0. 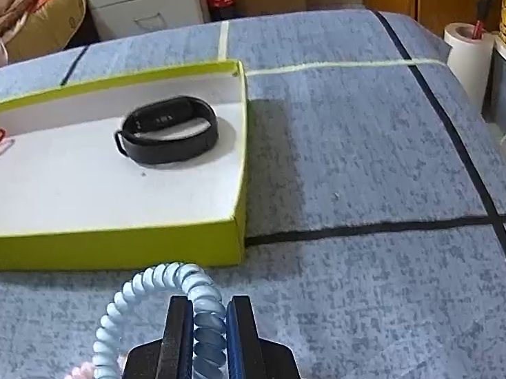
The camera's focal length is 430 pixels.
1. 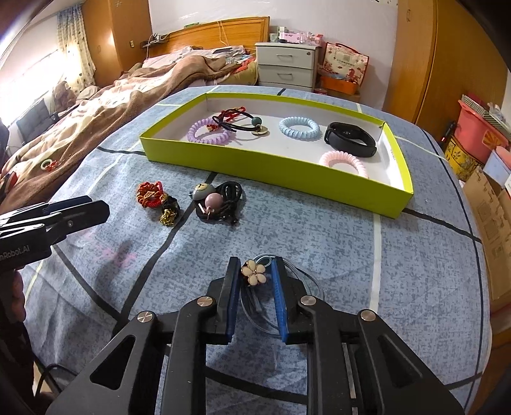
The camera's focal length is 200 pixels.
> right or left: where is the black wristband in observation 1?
right
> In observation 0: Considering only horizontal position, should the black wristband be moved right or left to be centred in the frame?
right
